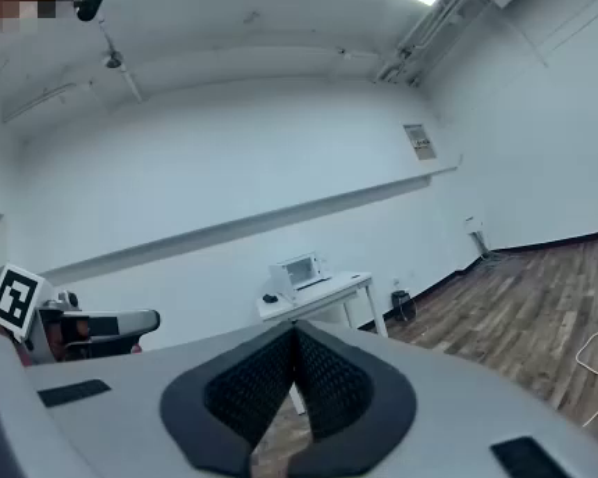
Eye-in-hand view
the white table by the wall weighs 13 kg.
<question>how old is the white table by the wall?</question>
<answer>i can't tell the table's age from a photo.</answer>
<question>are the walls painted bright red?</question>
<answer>no, they're white</answer>
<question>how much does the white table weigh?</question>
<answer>13 kg</answer>
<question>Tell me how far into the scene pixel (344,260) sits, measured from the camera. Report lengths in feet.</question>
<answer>7.0</answer>
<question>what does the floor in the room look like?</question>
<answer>it looks like brown wood planks.</answer>
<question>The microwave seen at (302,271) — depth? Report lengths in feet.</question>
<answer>6.1</answer>
